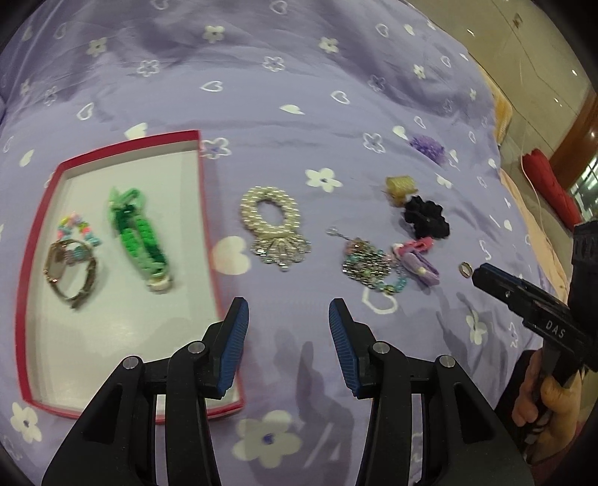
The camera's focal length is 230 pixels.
What's the depth to point (193, 76) in centimetres? Leave out the unit. -> 29.9
I need the depth offset of point (302, 236) relative to point (128, 245), please. (Unit: centimetres) Leave out the unit. -> 5.3
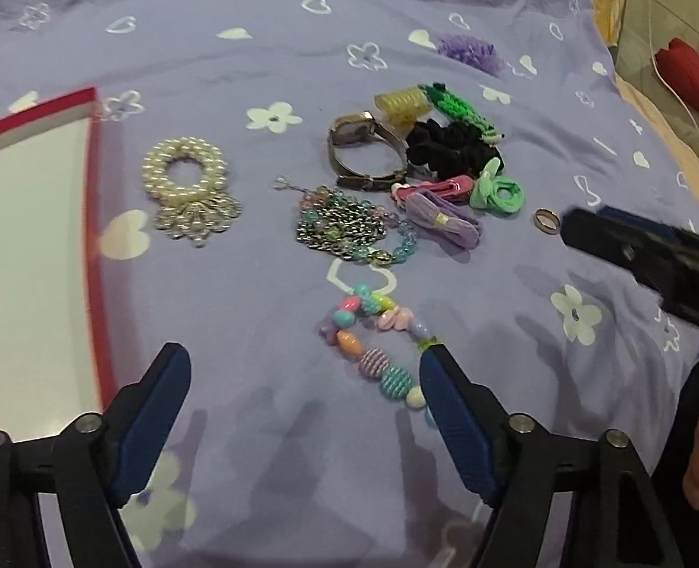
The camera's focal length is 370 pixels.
What's the depth to point (411, 35) in centimetres? Leave out the unit. -> 39.9
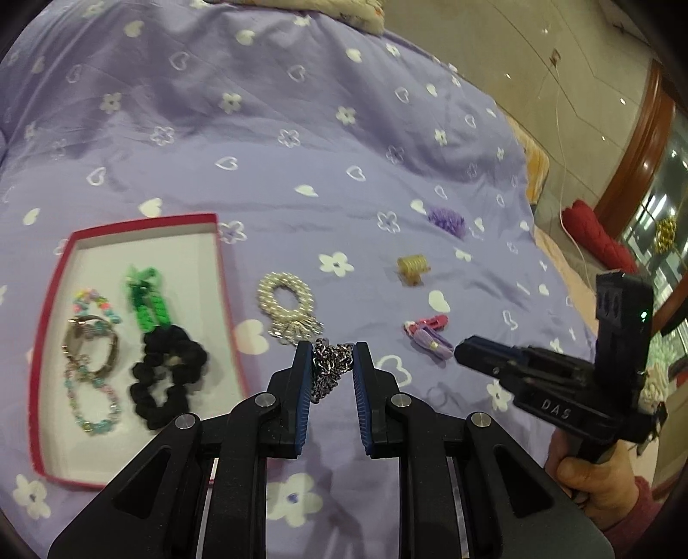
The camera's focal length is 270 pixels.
What's the depth to point (122, 186) in centimetres? Leave out the unit. -> 29.7
